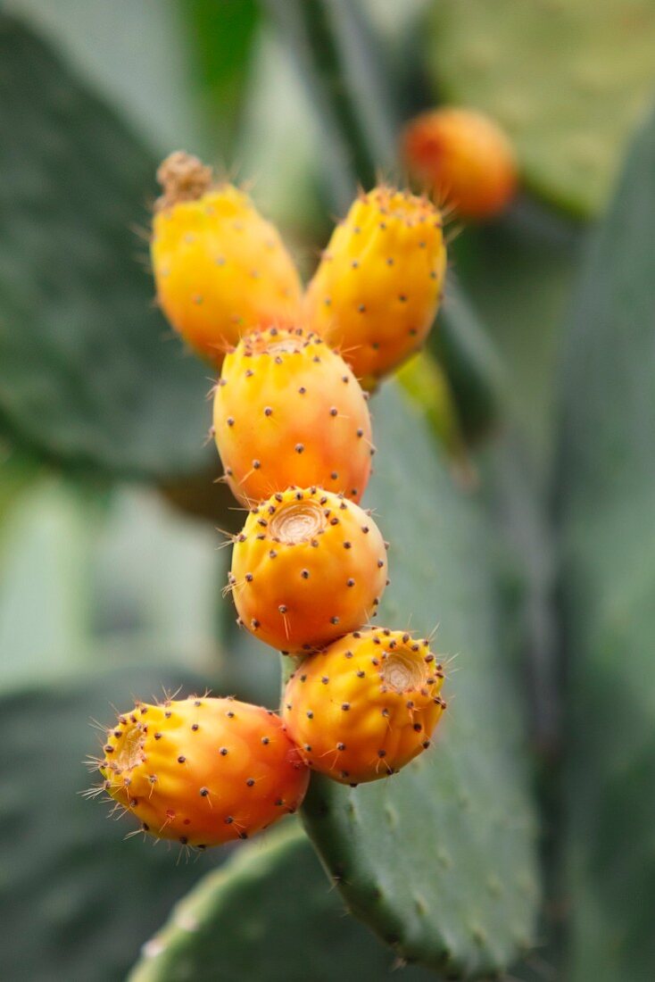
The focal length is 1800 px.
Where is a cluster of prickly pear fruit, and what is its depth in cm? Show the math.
Position in the image: (291, 507)
Edges: (266, 826), (360, 197)
Size in the image = sqrt((360 - 266)^2 + (826 - 197)^2) = 636 px
Real size: about 20.5 cm
Depth = focal length * real size / size in the image = 1800 * 20.5 / 636 = 58.0 cm
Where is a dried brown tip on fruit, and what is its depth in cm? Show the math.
Position in the image: (182, 178)
Edges: (155, 210), (201, 160)
Size in the image = sqrt((201 - 155)^2 + (210 - 160)^2) = 68 px
Real size: about 2.5 cm
Depth = focal length * real size / size in the image = 1800 * 2.5 / 68 = 66.2 cm
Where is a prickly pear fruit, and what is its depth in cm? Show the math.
Position in the image: (216, 259)
Edges: (173, 153), (245, 330)
Size in the image = sqrt((245 - 173)^2 + (330 - 153)^2) = 191 px
Real size: about 7.1 cm
Depth = focal length * real size / size in the image = 1800 * 7.1 / 191 = 66.9 cm
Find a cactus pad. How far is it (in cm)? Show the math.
Position in the image: (473, 766)
Edges: (390, 388), (453, 972)
Size in the image = sqrt((453 - 390)^2 + (972 - 388)^2) = 587 px
Real size: about 23.9 cm
Depth = focal length * real size / size in the image = 1800 * 23.9 / 587 = 73.3 cm
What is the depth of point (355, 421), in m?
0.600
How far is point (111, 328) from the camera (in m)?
0.960
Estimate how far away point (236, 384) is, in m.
0.592
